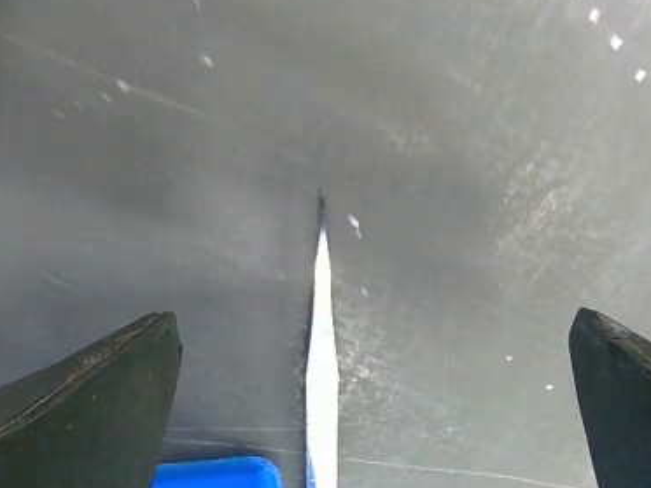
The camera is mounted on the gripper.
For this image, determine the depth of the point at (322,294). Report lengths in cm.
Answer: 18.6 cm
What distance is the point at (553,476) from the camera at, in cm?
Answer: 21.0 cm
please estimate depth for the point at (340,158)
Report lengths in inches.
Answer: 6.8 in
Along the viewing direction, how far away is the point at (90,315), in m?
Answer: 0.186 m
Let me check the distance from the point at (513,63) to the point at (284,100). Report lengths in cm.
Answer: 5.7 cm
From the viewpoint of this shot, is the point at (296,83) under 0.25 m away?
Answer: yes
